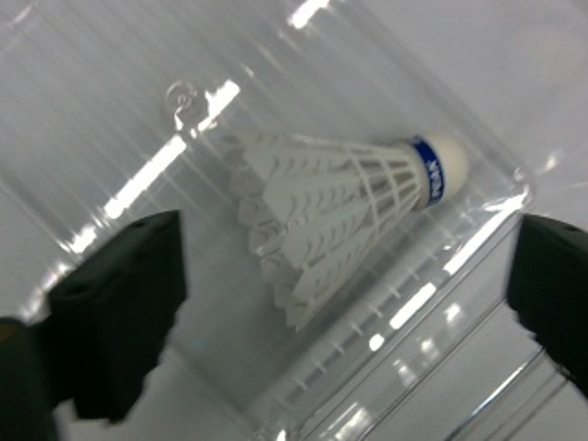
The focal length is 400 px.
camera distance: the surface at (x=350, y=320) less than the surface at (x=568, y=318)?
a) No
b) Yes
-> a
Along the viewing direction, how far away is the surface at (x=583, y=186)?
a) 0.297 m
b) 0.041 m
c) 0.154 m
d) 0.079 m
-> c
The surface at (x=362, y=217) or the surface at (x=265, y=339), farther from camera?
a) the surface at (x=362, y=217)
b) the surface at (x=265, y=339)
-> b
I'd like the distance from the camera to the surface at (x=146, y=248).
a) 0.137 m
b) 0.079 m
-> b
How far is the surface at (x=241, y=320) from me, looking through this camera?
a) 0.080 m
b) 0.317 m
c) 0.159 m
-> c
